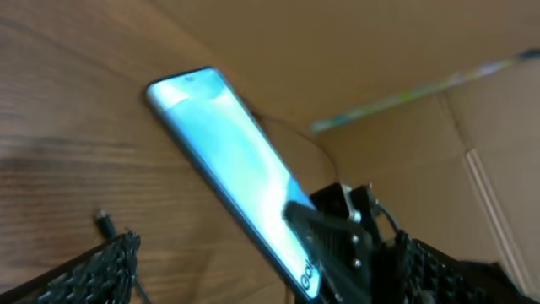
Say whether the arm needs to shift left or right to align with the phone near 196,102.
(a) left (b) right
(a)
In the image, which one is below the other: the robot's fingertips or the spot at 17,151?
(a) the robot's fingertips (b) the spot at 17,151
(a)
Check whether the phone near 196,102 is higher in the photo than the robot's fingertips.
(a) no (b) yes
(b)
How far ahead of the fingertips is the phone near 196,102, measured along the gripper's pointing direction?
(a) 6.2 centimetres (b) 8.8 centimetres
(b)
